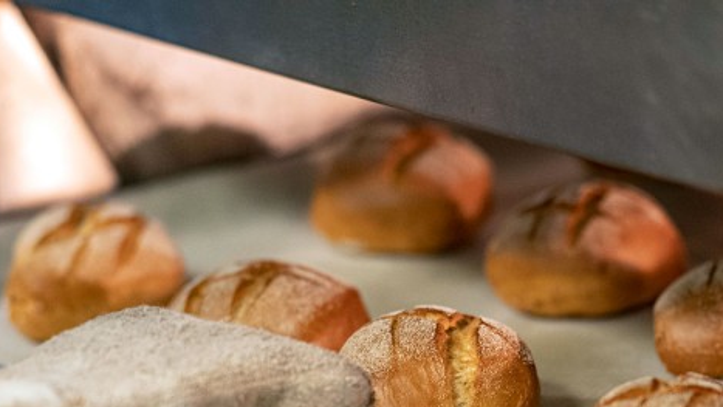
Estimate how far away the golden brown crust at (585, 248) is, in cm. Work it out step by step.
Edge pixels: (484, 250), (687, 250)
Actual size ≈ 8.3 cm
Size in pixels = 687 − 484 = 203 px
Focal length ≈ 4250 px
Depth = focal length × actual size / size in pixels = 4250 × 8.3 / 203 = 173.8 cm
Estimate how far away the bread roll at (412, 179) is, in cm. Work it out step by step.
Edge pixels: (312, 188), (493, 188)
Actual size ≈ 7.9 cm
Size in pixels = 493 − 312 = 181 px
Depth = focal length × actual size / size in pixels = 4250 × 7.9 / 181 = 185.5 cm
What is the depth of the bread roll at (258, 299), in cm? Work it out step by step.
Edge pixels: (196, 279), (369, 322)
Actual size ≈ 7.0 cm
Size in pixels = √((369 − 196)² + (322 − 279)²) = 178 px
Depth = focal length × actual size / size in pixels = 4250 × 7.0 / 178 = 167.1 cm
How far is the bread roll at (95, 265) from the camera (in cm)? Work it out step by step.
Edge pixels: (3, 303), (179, 250)
Actual size ≈ 7.6 cm
Size in pixels = √((179 − 3)² + (303 − 250)²) = 184 px
Depth = focal length × actual size / size in pixels = 4250 × 7.6 / 184 = 175.5 cm
